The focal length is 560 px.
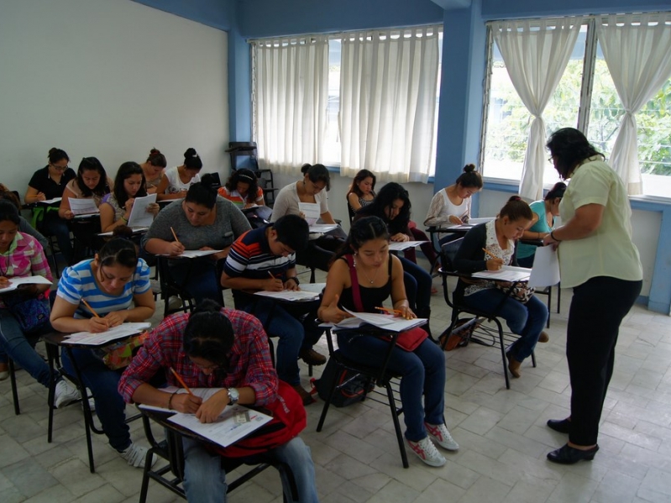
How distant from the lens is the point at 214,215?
157 inches

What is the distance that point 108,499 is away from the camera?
8.18 feet

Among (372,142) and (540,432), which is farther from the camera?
(372,142)

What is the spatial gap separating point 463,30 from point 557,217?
224 centimetres

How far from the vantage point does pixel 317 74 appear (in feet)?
24.9

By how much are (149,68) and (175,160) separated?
4.05ft

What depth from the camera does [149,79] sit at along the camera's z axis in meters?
7.06

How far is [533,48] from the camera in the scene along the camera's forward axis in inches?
236

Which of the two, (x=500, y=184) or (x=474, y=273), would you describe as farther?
(x=500, y=184)

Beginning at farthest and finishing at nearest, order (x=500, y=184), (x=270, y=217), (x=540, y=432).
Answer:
1. (x=500, y=184)
2. (x=270, y=217)
3. (x=540, y=432)

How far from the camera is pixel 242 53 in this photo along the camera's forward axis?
26.8 ft

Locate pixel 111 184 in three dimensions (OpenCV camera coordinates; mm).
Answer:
(-2293, -687, 5646)

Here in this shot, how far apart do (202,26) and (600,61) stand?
5.07 meters

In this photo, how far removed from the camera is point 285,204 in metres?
4.94

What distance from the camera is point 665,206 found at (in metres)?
5.33

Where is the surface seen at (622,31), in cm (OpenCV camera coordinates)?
(278, -213, 545)

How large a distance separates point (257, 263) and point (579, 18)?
4.48 meters

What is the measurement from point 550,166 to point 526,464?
4.15 m

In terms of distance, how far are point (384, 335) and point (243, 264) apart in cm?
97

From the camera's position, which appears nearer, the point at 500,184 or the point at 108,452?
the point at 108,452

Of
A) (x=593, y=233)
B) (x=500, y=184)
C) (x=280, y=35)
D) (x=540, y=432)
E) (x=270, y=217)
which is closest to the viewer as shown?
(x=593, y=233)

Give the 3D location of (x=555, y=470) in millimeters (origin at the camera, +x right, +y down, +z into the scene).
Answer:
(1103, 1100, 2820)

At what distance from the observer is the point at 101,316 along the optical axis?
2758mm
